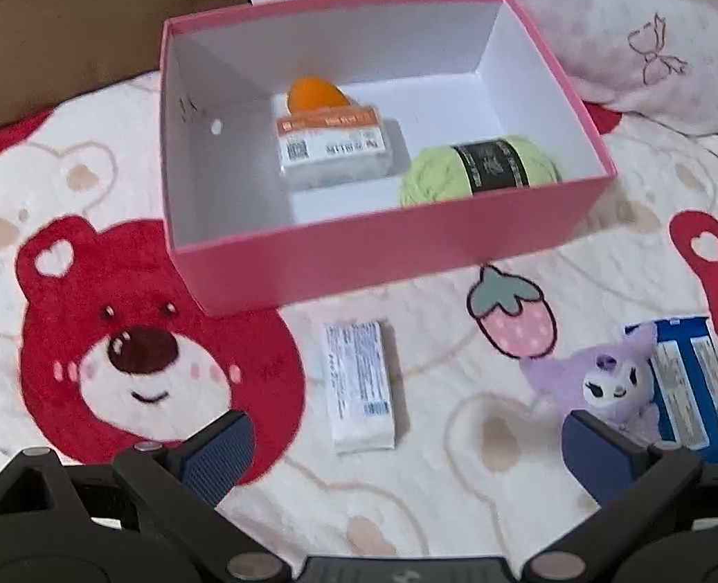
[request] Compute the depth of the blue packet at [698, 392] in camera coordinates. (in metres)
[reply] 0.349
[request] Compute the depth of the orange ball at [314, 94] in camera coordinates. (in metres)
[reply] 0.413
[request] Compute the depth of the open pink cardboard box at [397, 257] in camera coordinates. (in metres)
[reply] 0.349
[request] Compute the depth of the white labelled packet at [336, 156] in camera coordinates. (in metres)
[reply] 0.396
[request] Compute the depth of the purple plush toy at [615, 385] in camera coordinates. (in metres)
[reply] 0.333
